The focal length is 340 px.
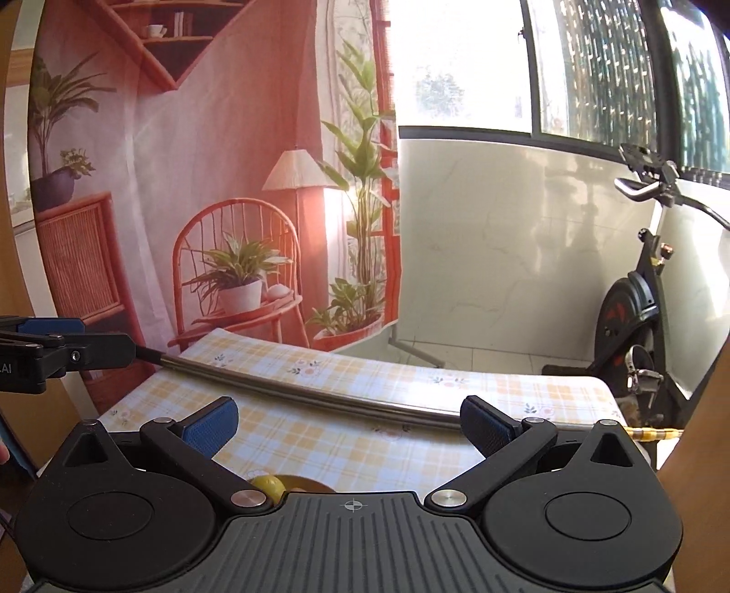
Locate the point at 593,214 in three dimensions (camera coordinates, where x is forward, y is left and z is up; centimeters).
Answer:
(117.7, -108.2, 46.8)

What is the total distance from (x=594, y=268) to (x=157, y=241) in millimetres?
1693

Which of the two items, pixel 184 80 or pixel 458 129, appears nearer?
pixel 184 80

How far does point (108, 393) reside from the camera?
730 mm

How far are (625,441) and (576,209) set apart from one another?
5.094 feet

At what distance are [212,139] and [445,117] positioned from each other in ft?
3.53

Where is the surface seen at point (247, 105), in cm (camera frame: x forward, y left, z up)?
(78.0, 28.5, 59.3)

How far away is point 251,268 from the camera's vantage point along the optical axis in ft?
3.16

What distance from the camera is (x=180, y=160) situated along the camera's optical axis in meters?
0.72

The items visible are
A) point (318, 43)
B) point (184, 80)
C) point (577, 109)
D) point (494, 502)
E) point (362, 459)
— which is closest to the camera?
point (494, 502)

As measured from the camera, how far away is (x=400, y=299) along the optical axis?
1.61 meters

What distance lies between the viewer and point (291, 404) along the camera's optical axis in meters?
0.57

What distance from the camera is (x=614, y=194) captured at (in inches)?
43.35

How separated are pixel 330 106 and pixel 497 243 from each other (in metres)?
0.91

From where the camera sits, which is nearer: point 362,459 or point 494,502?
point 494,502

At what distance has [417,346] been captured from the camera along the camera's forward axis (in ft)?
5.36

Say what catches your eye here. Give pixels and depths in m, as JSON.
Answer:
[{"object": "orange-yellow curve", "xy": [310, 482], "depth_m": 0.388}]

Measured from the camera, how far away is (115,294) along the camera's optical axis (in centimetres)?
70.1
